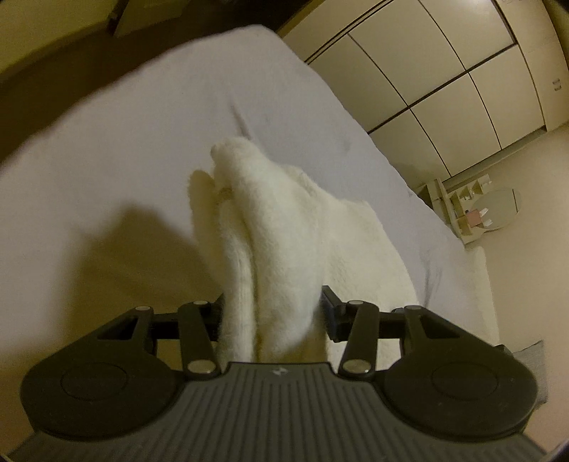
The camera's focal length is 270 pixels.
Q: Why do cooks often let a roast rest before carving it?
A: Resting helps the meat hold on to its juices when it is cut.
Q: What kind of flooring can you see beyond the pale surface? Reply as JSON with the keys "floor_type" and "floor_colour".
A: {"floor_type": "tiles", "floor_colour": "beige-grey"}
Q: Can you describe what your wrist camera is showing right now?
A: My black gripper is at the bottom of the view, with a bunched-up, cream-white piece of soft fabric between its fingers. Behind it is a wide, pale grey surface, with a tiled floor along one side. Some blurry, light-coloured items are off to the right.
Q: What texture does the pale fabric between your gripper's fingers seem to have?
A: Soft and fuzzy
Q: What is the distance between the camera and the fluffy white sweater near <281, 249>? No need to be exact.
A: 12 centimetres
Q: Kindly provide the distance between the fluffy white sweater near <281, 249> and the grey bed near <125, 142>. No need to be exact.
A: 31 centimetres
